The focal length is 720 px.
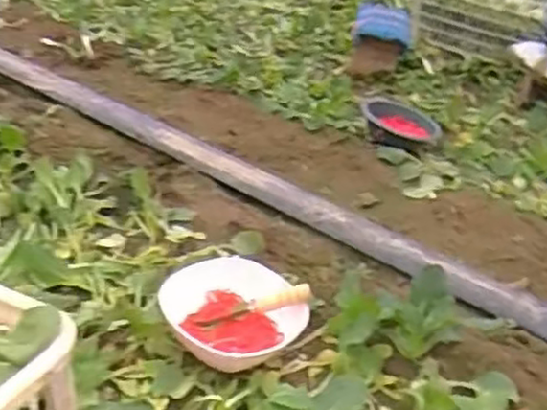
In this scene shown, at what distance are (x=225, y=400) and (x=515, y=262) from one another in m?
0.662

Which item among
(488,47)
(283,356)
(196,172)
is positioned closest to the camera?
(283,356)

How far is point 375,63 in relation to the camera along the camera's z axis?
2.044 m

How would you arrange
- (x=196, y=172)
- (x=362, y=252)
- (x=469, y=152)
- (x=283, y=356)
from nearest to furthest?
(x=283, y=356) → (x=362, y=252) → (x=196, y=172) → (x=469, y=152)

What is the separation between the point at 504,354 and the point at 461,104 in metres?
1.024

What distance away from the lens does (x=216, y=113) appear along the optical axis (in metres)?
1.763

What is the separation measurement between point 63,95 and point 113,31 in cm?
52.3

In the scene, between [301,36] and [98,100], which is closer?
[98,100]

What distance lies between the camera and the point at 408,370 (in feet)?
3.509

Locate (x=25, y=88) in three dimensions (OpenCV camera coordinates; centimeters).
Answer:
(-61.2, -28.8, 184.6)

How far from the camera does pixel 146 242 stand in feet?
4.339

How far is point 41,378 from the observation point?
649 millimetres

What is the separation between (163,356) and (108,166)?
2.221 ft

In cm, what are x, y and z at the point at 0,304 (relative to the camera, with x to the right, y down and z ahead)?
(-26.2, 9.6, 71.9)

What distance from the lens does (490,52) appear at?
217.3cm

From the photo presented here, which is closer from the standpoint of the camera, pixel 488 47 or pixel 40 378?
pixel 40 378

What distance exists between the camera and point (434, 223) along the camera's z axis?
142.5 cm

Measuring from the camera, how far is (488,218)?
1439mm

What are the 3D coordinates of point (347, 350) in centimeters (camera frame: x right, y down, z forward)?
(10.8, 21.2, 104.3)

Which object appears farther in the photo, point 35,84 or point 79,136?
point 35,84

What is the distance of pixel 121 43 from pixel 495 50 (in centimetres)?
112.4

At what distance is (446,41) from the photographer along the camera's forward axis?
2.247 metres

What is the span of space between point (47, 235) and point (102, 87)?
2.312 feet
